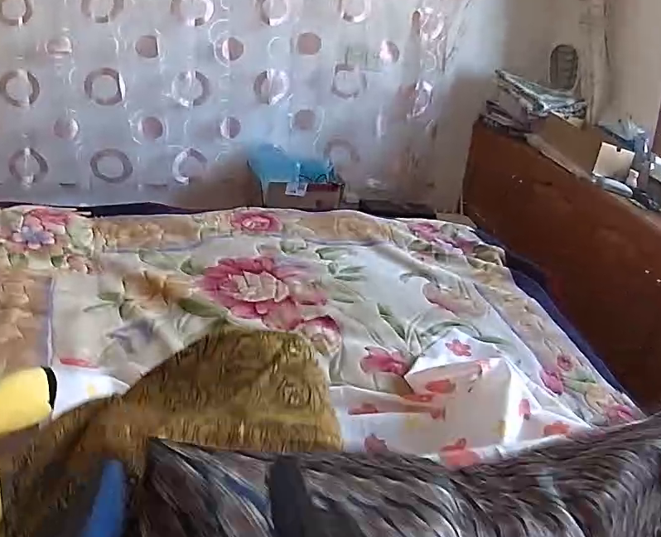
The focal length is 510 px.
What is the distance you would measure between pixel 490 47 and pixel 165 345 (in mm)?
1972

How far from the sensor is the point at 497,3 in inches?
77.67

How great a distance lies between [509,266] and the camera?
4.540ft

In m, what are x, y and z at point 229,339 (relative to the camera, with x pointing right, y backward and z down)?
(-0.060, -0.301, 0.042)

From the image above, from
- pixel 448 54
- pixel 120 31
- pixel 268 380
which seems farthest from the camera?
pixel 448 54

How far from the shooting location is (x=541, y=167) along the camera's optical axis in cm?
190.1

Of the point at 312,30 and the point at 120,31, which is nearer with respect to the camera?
the point at 120,31

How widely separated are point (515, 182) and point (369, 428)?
1.65 m

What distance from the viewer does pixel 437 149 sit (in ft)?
7.18

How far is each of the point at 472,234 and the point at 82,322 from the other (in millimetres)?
1127

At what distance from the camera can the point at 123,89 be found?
1.63 m

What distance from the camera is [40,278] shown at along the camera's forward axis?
31.82 inches

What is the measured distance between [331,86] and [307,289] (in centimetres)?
117.7

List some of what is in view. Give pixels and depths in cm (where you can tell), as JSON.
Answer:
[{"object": "patterned curtain", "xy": [166, 21], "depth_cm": 158.7}, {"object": "floral bedspread", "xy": [249, 286], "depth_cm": 96.1}, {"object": "wooden sideboard", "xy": [622, 253], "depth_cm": 155.8}, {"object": "dark patterned garment", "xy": [498, 518]}, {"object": "olive-brown cloth", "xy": [249, 385], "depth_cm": 27.4}]

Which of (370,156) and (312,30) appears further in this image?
(370,156)

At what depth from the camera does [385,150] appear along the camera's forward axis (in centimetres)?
208.7

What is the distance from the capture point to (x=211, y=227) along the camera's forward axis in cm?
118.5

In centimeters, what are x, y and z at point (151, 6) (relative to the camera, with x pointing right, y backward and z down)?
(-54.9, -154.5, -93.3)
